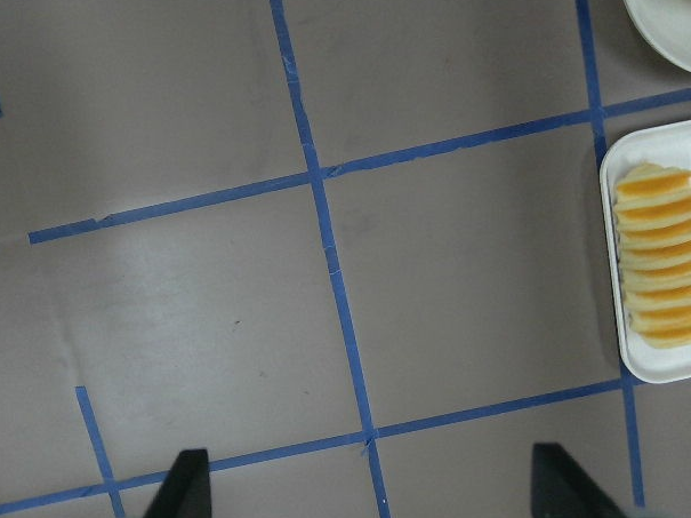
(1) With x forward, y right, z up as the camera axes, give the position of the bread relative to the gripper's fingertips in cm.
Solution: 25.3, 24.2, 11.5
